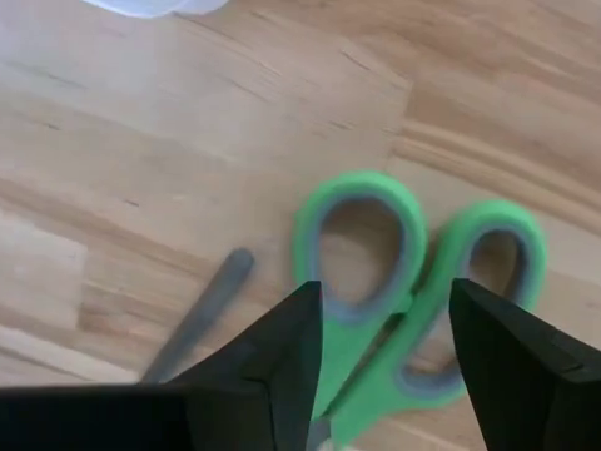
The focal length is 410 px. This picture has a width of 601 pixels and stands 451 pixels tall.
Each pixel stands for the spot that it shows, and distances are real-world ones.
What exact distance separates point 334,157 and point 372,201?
17mm

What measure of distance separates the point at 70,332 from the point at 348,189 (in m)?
0.118

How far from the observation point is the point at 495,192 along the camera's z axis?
4.50 inches

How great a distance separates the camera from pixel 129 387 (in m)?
0.037

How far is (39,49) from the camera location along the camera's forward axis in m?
0.132

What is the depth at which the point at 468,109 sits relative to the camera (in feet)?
0.361

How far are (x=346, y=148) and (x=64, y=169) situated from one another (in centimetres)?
9.3

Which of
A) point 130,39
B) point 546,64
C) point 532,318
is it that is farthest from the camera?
point 130,39

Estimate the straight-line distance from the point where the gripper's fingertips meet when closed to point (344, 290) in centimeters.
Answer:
2.6

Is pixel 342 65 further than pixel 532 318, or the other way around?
pixel 342 65

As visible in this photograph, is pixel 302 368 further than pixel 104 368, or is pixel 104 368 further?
pixel 104 368

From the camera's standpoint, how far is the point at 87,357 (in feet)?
0.529

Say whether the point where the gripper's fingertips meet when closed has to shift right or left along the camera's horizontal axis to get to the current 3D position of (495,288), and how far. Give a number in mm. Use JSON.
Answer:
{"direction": "right", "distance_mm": 39}

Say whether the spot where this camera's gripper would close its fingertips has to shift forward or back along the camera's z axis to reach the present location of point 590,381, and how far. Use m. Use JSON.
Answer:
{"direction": "back", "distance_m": 0.057}

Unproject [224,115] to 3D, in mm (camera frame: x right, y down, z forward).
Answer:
(-22, -33, 126)

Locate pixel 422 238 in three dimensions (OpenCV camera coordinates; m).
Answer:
(0.037, 0.004, 0.119)

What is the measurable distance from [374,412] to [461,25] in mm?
125

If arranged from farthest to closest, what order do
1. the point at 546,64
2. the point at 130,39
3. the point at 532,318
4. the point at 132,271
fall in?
the point at 132,271 → the point at 130,39 → the point at 546,64 → the point at 532,318

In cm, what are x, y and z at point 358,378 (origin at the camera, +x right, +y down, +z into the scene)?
(2.0, 5.3, 13.7)

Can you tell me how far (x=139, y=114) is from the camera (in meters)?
0.131

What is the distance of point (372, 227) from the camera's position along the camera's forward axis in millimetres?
125

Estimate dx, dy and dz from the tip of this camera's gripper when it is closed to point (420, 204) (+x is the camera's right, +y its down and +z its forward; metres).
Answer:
(0.013, -0.025, 0.013)

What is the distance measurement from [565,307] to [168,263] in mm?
131

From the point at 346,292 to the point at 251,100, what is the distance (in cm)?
6.7

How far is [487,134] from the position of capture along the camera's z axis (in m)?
0.111

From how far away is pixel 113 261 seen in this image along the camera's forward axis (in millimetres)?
147

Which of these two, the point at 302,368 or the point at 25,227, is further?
the point at 25,227
